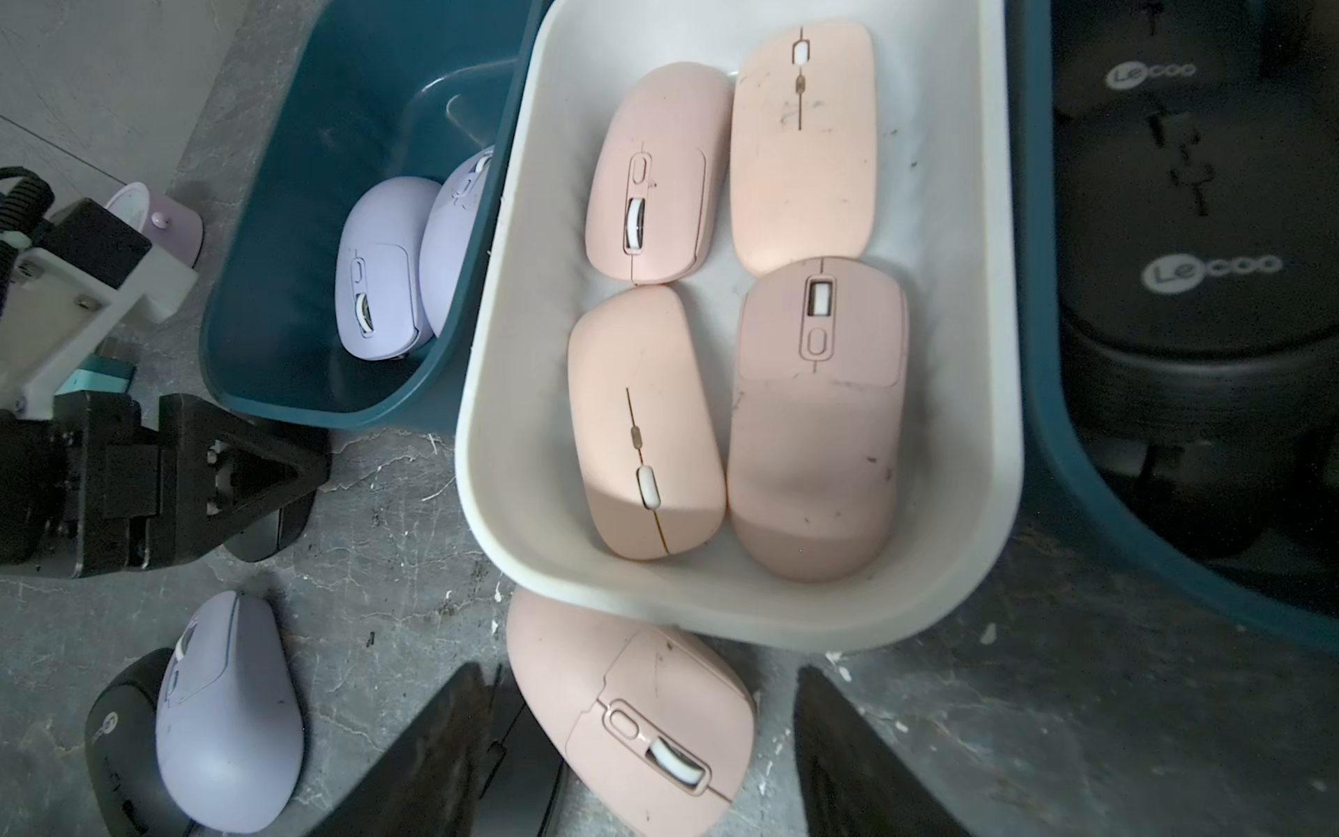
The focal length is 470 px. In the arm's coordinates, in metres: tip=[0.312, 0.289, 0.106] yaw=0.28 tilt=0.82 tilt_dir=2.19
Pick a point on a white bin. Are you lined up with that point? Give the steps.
White bin: at (704, 605)
Spot straight below the gripper: (729, 634)
Gap right in the image ≈ 0.004 m
Gap up in the image ≈ 0.012 m
Image right, in the arm's axes = (cos(yaw), sin(yaw)) = (cos(0.28), sin(0.28)) = (0.961, 0.276)
Image up, in the arm's axes = (-sin(yaw), cos(yaw)) = (-0.276, 0.961)
Move = gap right × image right + gap up × image up = 0.004 × (0.961, 0.276) + 0.012 × (-0.276, 0.961) = (0.001, 0.013) m
Target = tip + move = (0.312, 0.289) + (0.001, 0.013) = (0.313, 0.302) m
Length of the move = √(0.001² + 0.013²) = 0.013 m
Lined up (within 0.02 m)? 0.013 < 0.02, so yes
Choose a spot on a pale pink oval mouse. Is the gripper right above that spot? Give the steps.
Pale pink oval mouse: at (820, 367)
Spot straight below the gripper: (729, 634)
Gap right in the image ≈ 0.041 m
Gap up in the image ≈ 0.081 m
Image right, in the arm's axes = (cos(yaw), sin(yaw)) = (cos(0.28), sin(0.28)) = (0.961, 0.276)
Image up, in the arm's axes = (-sin(yaw), cos(yaw)) = (-0.276, 0.961)
Move = gap right × image right + gap up × image up = 0.041 × (0.961, 0.276) + 0.081 × (-0.276, 0.961) = (0.017, 0.089) m
Target = tip + move = (0.312, 0.289) + (0.017, 0.089) = (0.329, 0.378) m
Length of the move = √(0.017² + 0.089²) = 0.091 m
Lined up (within 0.02 m)? 0.091 ≥ 0.02, so no
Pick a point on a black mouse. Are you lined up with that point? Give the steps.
Black mouse: at (137, 806)
Spot straight below the gripper: (729, 634)
Gap right in the image ≈ -0.295 m
Gap up in the image ≈ -0.087 m
Image right, in the arm's axes = (cos(yaw), sin(yaw)) = (cos(0.28), sin(0.28)) = (0.961, 0.276)
Image up, in the arm's axes = (-sin(yaw), cos(yaw)) = (-0.276, 0.961)
Move = gap right × image right + gap up × image up = -0.295 × (0.961, 0.276) + (-0.087) × (-0.276, 0.961) = (-0.259, -0.165) m
Target = tip + move = (0.312, 0.289) + (-0.259, -0.165) = (0.053, 0.124) m
Length of the move = √((-0.259)² + (-0.165)²) = 0.307 m
Lined up (within 0.02 m)? 0.307 ≥ 0.02, so no
